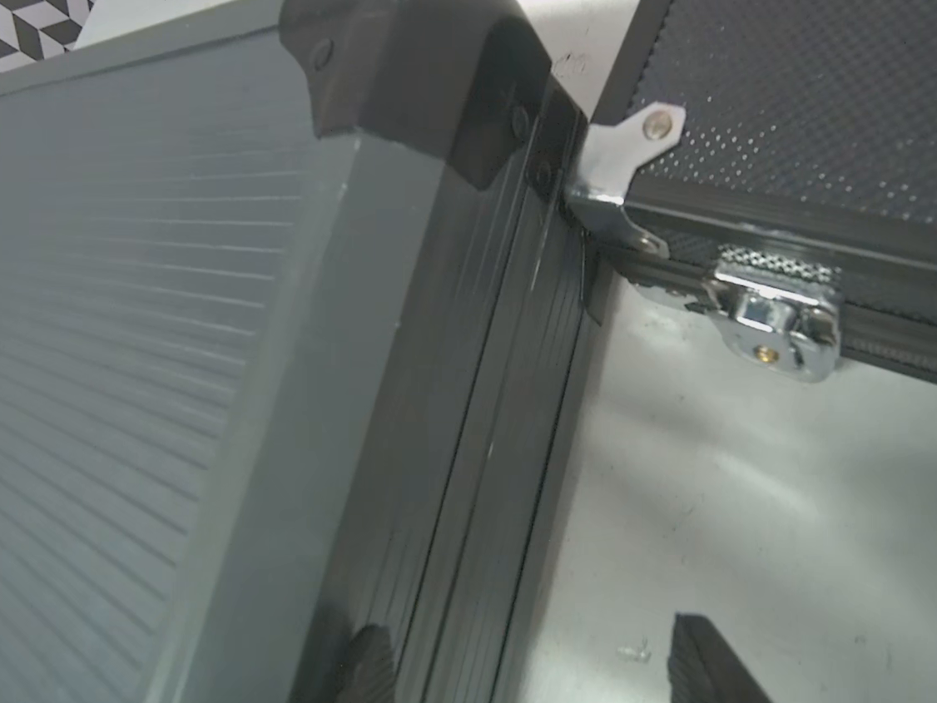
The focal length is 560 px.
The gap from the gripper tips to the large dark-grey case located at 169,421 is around 2.8 inches.
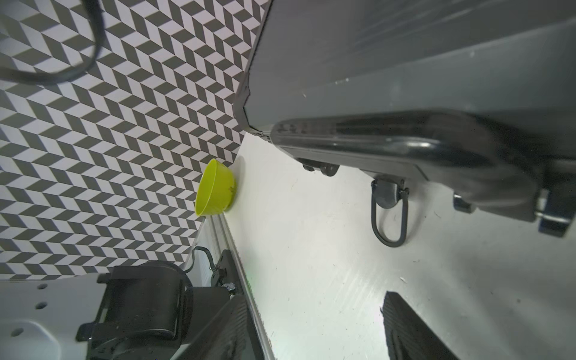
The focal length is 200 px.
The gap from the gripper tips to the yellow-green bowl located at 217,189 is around 12.9 inches.
